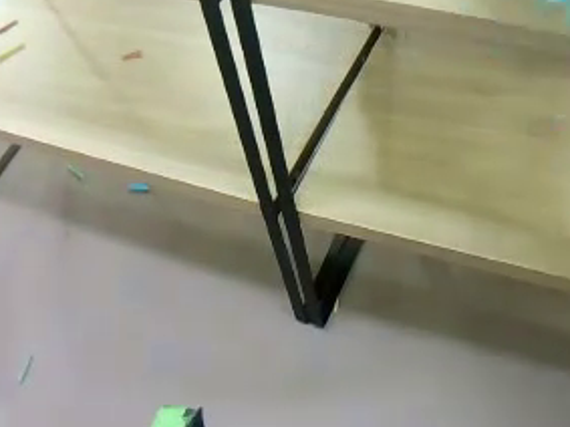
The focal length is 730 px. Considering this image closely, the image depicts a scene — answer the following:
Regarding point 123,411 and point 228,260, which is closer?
point 123,411

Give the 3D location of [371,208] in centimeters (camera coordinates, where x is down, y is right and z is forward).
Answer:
(-0.3, 5.6, 46.8)

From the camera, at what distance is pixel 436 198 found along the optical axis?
46.4cm

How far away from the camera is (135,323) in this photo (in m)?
0.64

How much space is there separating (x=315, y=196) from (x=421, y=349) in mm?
178

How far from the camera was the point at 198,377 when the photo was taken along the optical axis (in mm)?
595

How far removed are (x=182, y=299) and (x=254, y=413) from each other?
0.13m

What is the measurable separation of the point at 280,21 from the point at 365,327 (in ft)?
0.87

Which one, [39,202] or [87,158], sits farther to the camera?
[39,202]

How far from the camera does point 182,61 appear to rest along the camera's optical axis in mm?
588

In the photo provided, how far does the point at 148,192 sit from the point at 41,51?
0.18 metres

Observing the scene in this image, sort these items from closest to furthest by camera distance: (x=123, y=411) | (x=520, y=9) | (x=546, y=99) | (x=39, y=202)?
1. (x=520, y=9)
2. (x=546, y=99)
3. (x=123, y=411)
4. (x=39, y=202)

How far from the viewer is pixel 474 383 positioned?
1.806ft

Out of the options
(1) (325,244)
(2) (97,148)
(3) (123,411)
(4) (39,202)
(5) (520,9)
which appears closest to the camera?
(5) (520,9)

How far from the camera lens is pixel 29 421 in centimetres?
59.6

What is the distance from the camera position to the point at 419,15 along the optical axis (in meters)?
0.31

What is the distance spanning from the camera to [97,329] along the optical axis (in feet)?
2.09

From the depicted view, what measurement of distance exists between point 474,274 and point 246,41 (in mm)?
337

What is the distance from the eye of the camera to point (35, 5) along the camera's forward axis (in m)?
0.68

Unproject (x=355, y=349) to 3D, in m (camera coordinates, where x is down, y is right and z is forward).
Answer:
(0.111, 0.056, 0.587)

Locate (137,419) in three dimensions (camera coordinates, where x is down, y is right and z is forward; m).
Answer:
(0.168, -0.125, 0.580)

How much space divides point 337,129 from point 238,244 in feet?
0.63
